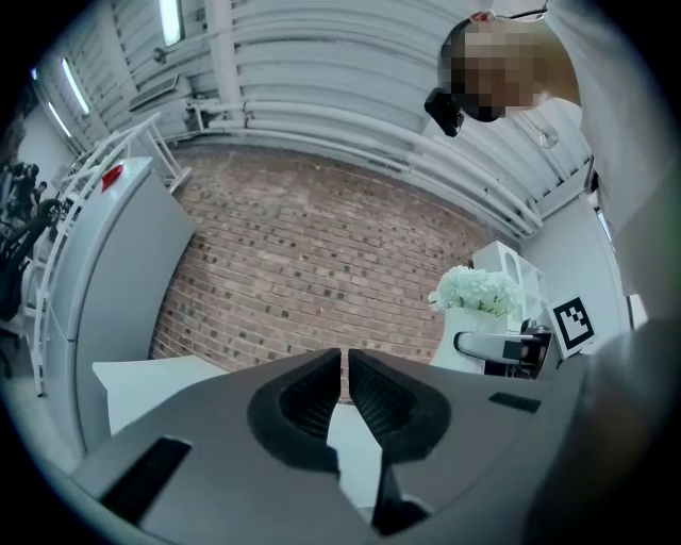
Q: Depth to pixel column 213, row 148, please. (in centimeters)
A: 116.4 cm from the camera.
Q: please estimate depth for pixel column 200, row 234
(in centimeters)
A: It's 87.8 cm away.
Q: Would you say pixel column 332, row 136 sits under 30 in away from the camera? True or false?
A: False
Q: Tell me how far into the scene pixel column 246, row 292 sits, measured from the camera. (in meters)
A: About 0.829 m from the camera.
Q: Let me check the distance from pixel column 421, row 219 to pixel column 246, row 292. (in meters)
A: Straight line: 1.407 m.
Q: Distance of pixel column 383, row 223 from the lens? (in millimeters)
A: About 1154 mm from the camera.
